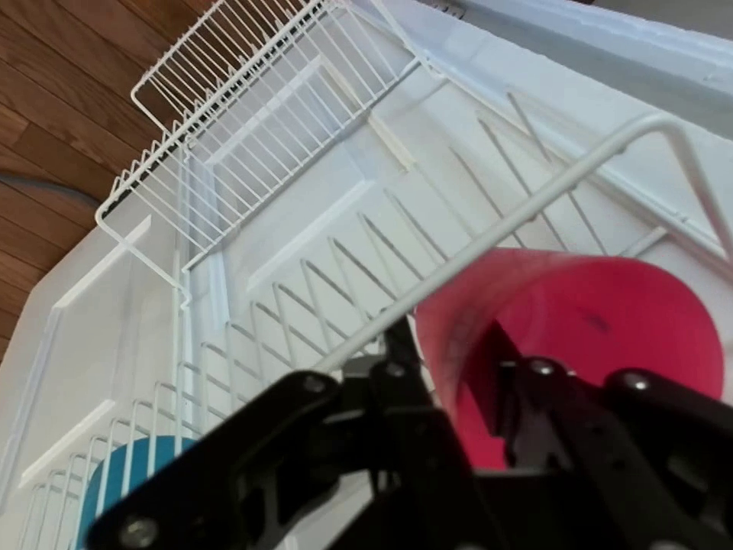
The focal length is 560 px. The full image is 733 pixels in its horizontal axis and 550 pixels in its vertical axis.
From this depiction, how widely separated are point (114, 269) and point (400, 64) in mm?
484

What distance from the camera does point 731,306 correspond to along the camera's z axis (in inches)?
8.81

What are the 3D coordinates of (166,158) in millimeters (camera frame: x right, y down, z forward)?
(-324, -189, 891)

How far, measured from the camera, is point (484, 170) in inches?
14.80

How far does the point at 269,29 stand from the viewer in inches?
33.88

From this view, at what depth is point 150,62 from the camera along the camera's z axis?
85.3cm

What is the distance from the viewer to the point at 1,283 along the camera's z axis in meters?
0.981

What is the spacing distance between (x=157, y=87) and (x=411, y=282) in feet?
2.234

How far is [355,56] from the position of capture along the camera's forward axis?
2.118 ft

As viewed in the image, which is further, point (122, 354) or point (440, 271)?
point (122, 354)

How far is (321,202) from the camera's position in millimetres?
499

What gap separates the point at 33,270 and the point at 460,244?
91.9cm

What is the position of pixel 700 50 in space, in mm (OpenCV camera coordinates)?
(207, -140, 363)

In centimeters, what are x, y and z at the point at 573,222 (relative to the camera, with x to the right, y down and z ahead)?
(10.6, -2.7, 29.5)

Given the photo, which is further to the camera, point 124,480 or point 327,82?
point 327,82

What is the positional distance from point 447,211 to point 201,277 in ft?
0.933

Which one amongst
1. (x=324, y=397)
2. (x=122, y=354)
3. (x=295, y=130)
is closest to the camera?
(x=324, y=397)

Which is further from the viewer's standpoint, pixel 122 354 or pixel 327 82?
pixel 327 82

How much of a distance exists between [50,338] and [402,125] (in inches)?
23.31

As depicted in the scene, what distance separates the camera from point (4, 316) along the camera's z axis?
1019 millimetres

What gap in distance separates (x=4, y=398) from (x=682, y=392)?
0.823m

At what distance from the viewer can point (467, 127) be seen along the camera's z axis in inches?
16.47

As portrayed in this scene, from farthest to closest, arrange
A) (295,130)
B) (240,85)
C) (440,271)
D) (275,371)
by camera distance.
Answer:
1. (240,85)
2. (295,130)
3. (275,371)
4. (440,271)
